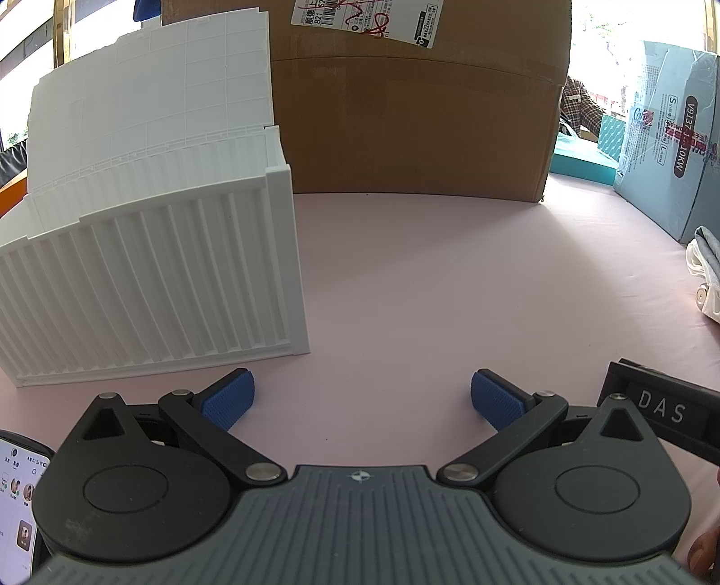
estimated depth of the spot at [611, 410]: 7.2 cm
the spot at [393, 441] depth (from camera): 13.2 cm
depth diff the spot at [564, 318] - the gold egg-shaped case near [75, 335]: Gold egg-shaped case not visible
the white ribbed storage box near [148, 278] z-depth: 12.1 cm
